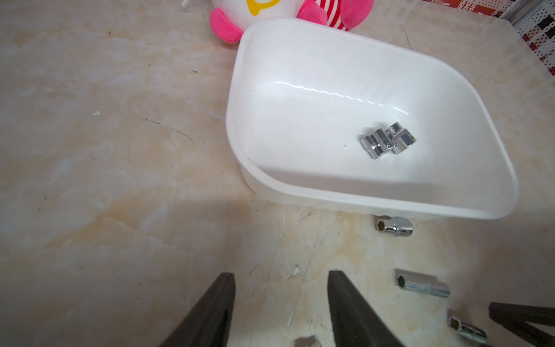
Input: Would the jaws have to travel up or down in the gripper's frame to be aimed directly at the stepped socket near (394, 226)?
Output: down
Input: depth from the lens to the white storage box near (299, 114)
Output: 22.4 centimetres
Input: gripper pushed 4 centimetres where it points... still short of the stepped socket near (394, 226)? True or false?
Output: true
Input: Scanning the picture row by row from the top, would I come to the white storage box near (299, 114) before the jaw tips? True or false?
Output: true
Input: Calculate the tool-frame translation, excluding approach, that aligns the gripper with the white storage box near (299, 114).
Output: right: 2.3 centimetres; up: 4.2 centimetres
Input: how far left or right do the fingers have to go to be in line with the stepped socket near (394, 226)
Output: right: 10.7 centimetres
